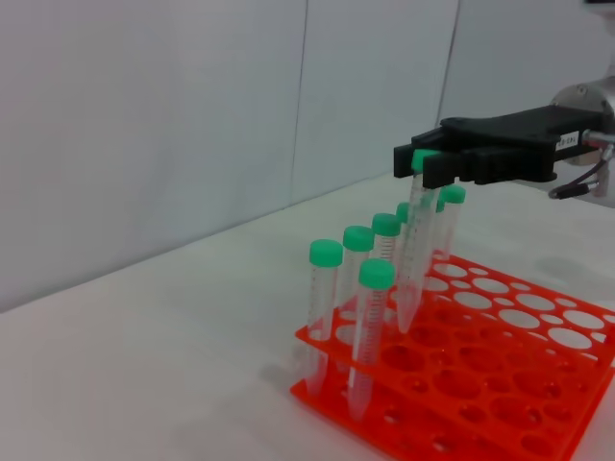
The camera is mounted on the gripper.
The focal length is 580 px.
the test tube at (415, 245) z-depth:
408mm
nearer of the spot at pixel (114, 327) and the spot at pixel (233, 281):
the spot at pixel (114, 327)
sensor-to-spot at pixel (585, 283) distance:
621mm
